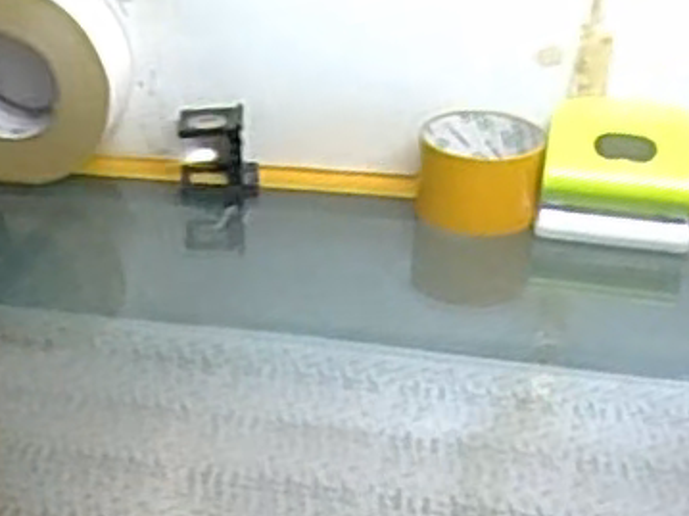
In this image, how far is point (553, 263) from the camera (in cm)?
76.5

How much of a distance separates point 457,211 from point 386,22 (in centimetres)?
14.6

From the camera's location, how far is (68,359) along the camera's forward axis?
58.8 cm

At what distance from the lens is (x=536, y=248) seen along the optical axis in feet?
2.496

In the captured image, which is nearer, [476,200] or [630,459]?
[630,459]

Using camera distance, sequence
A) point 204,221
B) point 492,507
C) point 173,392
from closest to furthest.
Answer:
1. point 492,507
2. point 173,392
3. point 204,221

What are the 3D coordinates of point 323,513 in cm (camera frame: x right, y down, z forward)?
(-0.9, 11.4, 48.9)

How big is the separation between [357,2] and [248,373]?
0.316 metres

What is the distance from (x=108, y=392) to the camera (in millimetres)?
565

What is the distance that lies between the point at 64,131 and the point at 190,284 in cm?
14.8

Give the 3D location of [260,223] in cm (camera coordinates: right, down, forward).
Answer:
(-6.3, -2.6, 82.2)

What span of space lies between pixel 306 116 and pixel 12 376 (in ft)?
1.057

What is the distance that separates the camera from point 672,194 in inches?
28.32

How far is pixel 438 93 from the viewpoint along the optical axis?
2.598 ft

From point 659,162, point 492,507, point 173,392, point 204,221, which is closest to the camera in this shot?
point 492,507

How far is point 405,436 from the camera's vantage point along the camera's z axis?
0.541m

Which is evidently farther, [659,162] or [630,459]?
[659,162]

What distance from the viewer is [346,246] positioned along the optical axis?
0.834m

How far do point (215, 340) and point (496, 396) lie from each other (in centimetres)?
15.8

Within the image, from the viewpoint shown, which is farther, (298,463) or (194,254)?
(194,254)

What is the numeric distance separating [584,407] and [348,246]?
0.995ft

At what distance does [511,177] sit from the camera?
0.738 m

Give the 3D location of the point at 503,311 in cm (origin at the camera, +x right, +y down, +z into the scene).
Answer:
(12.5, 4.2, 87.1)
